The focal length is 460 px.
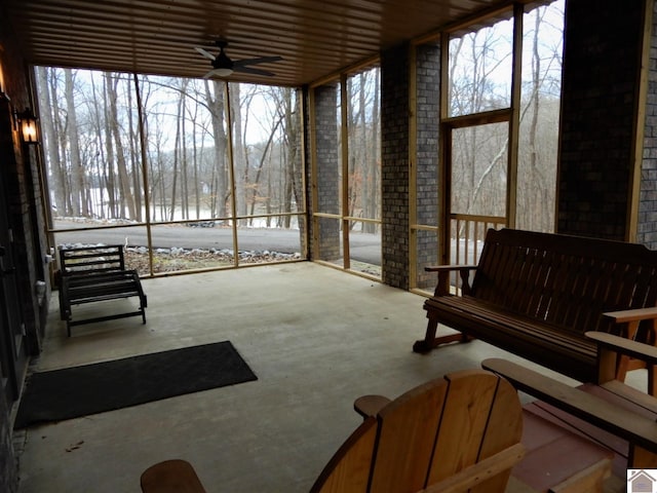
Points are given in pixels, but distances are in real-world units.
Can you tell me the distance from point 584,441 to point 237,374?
235 centimetres

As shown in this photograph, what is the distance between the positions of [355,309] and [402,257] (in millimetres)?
1132

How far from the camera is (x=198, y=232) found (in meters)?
10.3

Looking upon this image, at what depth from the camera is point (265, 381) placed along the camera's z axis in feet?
10.6

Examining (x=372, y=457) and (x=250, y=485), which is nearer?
(x=372, y=457)

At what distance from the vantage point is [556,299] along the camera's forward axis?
2955mm

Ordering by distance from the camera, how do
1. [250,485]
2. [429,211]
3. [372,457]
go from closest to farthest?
[372,457] < [250,485] < [429,211]

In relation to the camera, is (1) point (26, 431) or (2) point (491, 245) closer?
(1) point (26, 431)

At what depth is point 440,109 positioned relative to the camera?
5000 millimetres

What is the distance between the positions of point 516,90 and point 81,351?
14.6ft

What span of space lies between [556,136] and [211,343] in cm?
353

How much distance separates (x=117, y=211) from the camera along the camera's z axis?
758 cm

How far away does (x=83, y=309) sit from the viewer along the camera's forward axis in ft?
17.4

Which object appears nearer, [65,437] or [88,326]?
[65,437]

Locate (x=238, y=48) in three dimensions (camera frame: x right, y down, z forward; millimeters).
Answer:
(-1092, -2402, 5613)

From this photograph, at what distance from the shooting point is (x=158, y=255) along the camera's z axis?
349 inches

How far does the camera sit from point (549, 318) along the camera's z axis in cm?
296

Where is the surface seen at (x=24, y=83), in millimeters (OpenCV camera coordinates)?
(-3605, -1927, 5469)

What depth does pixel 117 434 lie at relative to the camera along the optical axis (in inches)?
102

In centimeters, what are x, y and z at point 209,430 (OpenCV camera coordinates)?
(-67, 104, 261)

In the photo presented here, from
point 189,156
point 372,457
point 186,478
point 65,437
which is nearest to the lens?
point 372,457

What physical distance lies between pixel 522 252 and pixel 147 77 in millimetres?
6796

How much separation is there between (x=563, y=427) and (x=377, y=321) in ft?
9.38
